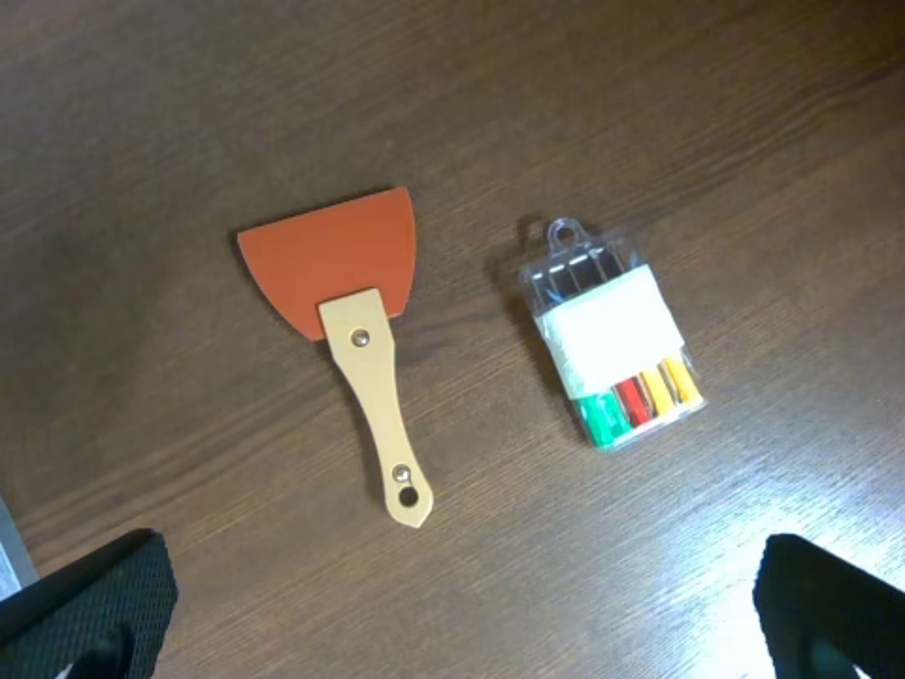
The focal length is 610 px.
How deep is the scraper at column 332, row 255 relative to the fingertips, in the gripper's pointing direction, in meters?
0.258 m from the fingertips.
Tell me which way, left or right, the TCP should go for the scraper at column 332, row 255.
From what I can see, left.
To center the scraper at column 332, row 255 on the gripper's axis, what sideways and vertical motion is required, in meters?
Go 0.072 m to the left and 0.029 m down.
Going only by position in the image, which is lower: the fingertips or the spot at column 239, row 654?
The spot at column 239, row 654 is lower in the image.
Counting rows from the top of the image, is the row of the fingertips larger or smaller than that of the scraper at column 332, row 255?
The row number is larger for the fingertips.
